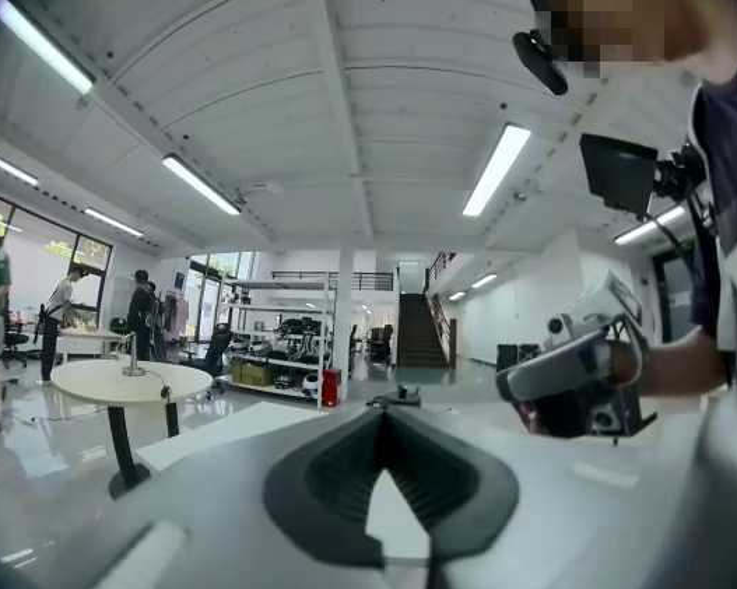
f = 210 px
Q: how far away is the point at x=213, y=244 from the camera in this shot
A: 3.96 m
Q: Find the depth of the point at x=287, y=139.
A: 1.74 m
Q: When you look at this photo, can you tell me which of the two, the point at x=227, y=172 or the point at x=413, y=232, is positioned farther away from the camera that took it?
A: the point at x=413, y=232
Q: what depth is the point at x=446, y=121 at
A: 1.47 m
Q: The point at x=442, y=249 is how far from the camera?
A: 3.47 m
